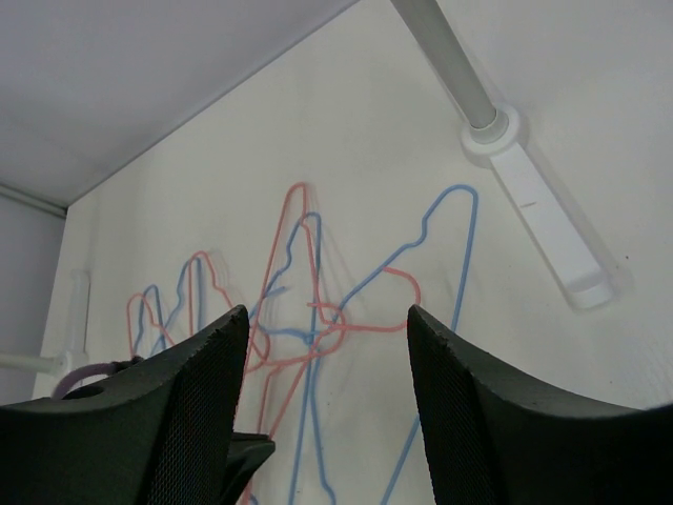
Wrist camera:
Q1. The surface at (134, 461): more than 8 centimetres from the lens or not? Return a boolean.
A1. False

Q2. How far does the surface at (288, 452) lie from the point of view of this shot in cm? Answer in a sentence.
A2. The surface at (288, 452) lies at roughly 42.2 centimetres from the camera.

Q3. How far is the surface at (403, 481) from me, looking through this camera in cm? Answer in a sentence.
A3. The surface at (403, 481) has a depth from the camera of 35.3 centimetres.

Q4. Report the point-to-point distance between the surface at (403, 481) and the surface at (227, 76). Use cm. Answer in a sentence.
A4. Measured point to point, the surface at (403, 481) and the surface at (227, 76) are 68.2 centimetres apart.

Q5. Identify the one closer to the camera: the surface at (297, 410) or the surface at (227, 76). Answer in a sentence.
A5. Of the surface at (297, 410) and the surface at (227, 76), the camera is closer to the surface at (297, 410).

Q6. What's the camera depth reading for the surface at (228, 96) in cm? Answer in a sentence.
A6. From the lens, the surface at (228, 96) is about 72.0 centimetres away.

Q7. How far does the camera sit from the surface at (145, 199) in cm? Answer in a sentence.
A7. Along the camera's viewing axis, the surface at (145, 199) is 75.5 centimetres out.

